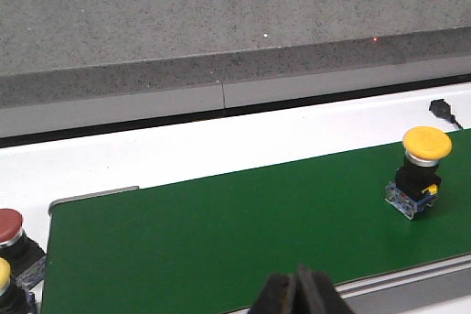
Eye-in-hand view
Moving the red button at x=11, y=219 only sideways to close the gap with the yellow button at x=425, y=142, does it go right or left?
right
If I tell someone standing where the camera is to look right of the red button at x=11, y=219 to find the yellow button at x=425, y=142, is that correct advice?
yes
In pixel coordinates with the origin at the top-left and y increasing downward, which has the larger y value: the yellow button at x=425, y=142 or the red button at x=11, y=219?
the red button
